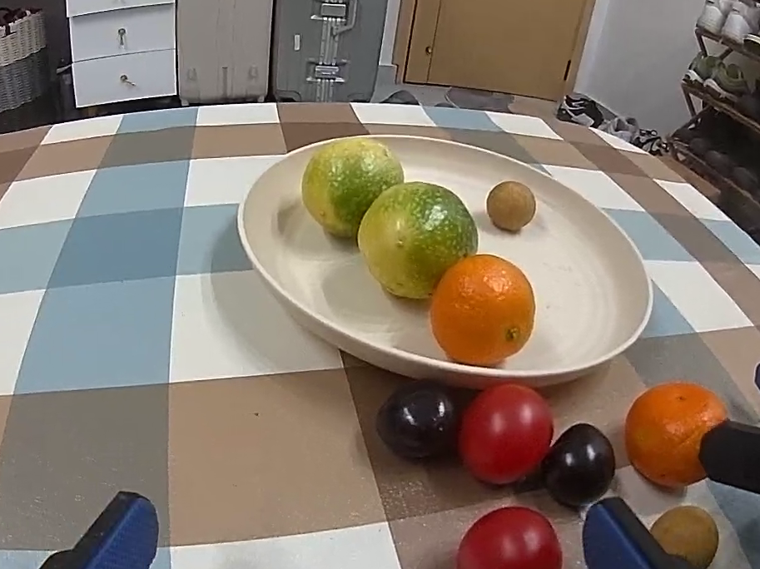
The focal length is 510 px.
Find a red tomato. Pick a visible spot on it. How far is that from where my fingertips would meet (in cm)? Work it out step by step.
Where the fingertips would meet: pixel (368, 484), depth: about 13.1 cm
Red tomato: pixel (506, 434), depth: about 17.9 cm
Forward = object depth - fingertip depth = 17.9 - 13.1 = 4.8 cm
Right of the fingertips: about 5.0 cm
Down from the fingertips: about -0.5 cm
Distance = sqrt(forward^2 + right^2 + down^2) = sqrt(4.8^2 + 5.0^2 + (-0.5)^2) = 6.9 cm
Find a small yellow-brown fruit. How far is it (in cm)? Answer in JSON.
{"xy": [686, 532], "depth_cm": 15.9}
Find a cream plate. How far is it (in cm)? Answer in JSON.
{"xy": [584, 269], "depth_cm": 30.8}
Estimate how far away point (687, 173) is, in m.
1.604
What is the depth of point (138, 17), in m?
1.400
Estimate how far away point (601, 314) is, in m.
0.275
